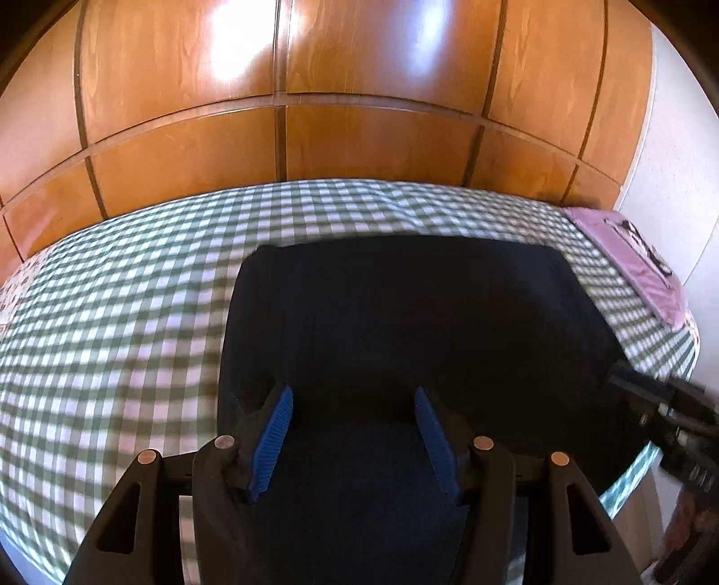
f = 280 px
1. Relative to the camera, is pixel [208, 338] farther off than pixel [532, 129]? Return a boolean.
False
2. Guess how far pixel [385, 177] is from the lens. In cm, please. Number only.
48.5
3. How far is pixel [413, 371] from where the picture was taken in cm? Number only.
17.1
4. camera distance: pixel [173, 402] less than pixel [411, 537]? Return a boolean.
False
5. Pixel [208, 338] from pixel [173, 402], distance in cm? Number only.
6.2
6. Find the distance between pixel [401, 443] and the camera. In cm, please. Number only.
13.6
